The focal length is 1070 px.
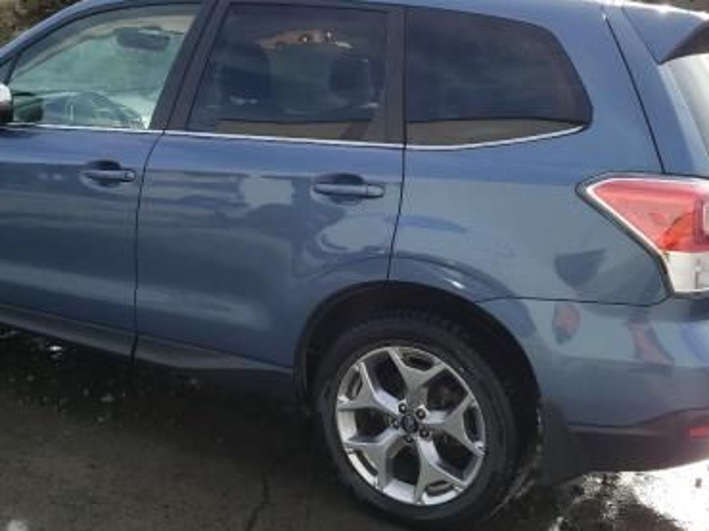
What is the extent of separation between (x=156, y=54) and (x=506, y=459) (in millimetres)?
2092

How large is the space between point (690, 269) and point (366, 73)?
1263 millimetres

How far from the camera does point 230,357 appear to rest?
3.95 metres

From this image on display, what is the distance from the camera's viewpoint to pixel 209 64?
4037mm

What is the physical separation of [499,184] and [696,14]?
935 mm

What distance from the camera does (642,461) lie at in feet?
11.0

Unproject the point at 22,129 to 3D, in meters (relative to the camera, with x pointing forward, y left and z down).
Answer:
(4.44, 1.41, -0.58)

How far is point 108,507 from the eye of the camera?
12.4 feet

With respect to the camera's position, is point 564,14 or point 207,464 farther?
point 207,464

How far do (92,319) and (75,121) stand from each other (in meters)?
0.83

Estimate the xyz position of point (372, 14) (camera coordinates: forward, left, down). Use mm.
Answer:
(3749, -63, -882)

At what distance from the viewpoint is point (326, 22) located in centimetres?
384

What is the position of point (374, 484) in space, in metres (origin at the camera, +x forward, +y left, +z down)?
(3.75, -0.07, 0.76)

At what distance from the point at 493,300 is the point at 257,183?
3.09 ft

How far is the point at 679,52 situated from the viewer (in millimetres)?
3467

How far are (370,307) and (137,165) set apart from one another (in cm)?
109

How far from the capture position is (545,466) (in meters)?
3.45

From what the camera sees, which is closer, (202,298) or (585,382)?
(585,382)

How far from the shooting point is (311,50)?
384cm

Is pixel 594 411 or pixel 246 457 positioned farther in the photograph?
pixel 246 457

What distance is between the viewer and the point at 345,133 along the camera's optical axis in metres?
3.68
